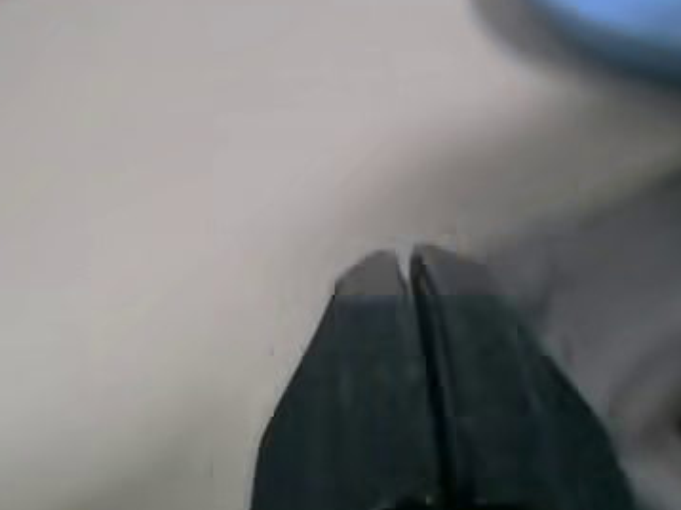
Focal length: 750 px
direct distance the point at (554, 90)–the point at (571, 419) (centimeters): 24
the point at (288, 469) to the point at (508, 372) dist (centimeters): 2
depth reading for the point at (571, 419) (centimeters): 7
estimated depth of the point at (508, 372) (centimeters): 7
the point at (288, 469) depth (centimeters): 6
